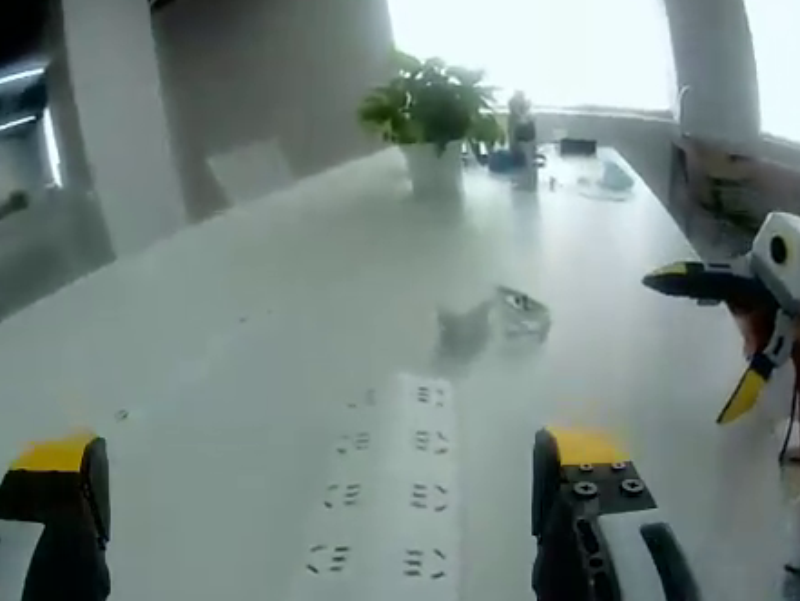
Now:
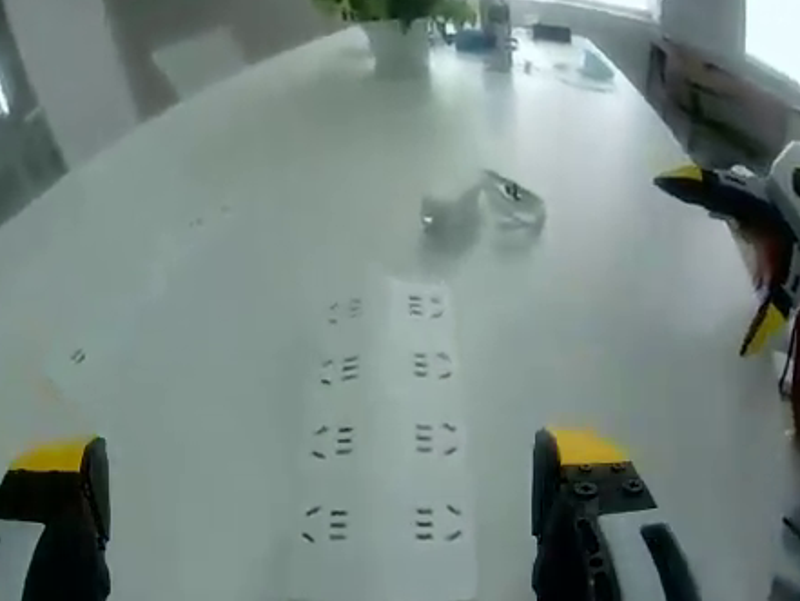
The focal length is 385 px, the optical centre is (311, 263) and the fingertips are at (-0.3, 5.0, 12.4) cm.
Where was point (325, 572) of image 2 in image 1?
[323, 596]
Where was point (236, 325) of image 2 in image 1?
[266, 405]
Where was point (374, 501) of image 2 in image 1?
[372, 542]
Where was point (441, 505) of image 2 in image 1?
[429, 549]
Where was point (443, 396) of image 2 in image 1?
[439, 466]
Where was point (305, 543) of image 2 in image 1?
[308, 573]
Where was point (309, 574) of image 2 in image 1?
[308, 597]
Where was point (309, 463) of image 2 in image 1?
[318, 512]
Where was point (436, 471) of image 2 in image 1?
[427, 522]
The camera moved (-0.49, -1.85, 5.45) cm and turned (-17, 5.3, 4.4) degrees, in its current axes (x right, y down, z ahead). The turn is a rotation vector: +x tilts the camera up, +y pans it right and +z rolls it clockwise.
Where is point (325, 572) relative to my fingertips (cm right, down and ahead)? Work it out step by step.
In image 1: (323, 596)
Lens distortion: too large to triangulate
Estimated depth ≈ 13.6 cm
Right of the camera ≈ 0.6 cm
Down from the camera ≈ 14.3 cm
From the fingertips = (right, down, depth) - fingertips = (0.6, 14.3, 13.6) - (-0.3, 5.0, 12.4) = (0.9, 9.3, 1.2) cm
Between the fingers? no
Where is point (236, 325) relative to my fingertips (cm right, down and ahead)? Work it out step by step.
In image 1: (266, 405)
Lens distortion: too large to triangulate
Estimated depth ≈ 29.7 cm
Right of the camera ≈ -5.9 cm
Down from the camera ≈ 4.9 cm
From the fingertips = (right, down, depth) - fingertips = (-5.9, 4.9, 29.7) - (-0.3, 5.0, 12.4) = (-5.6, -0.1, 17.3) cm
Between the fingers? no
